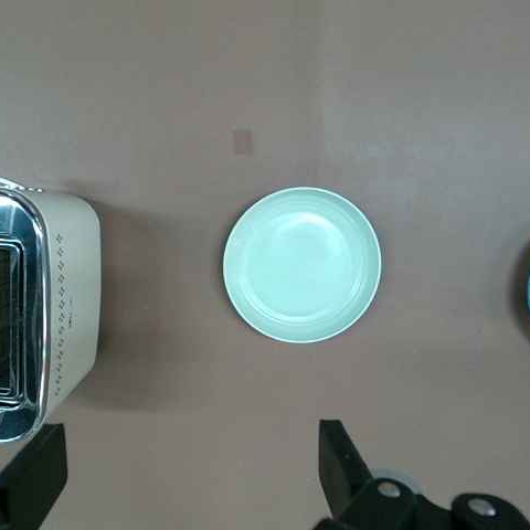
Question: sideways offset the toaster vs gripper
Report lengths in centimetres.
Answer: left by 17.2cm

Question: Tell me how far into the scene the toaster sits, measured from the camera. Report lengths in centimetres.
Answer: roughly 38.7cm

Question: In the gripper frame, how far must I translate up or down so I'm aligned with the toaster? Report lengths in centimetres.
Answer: up by 6.4cm

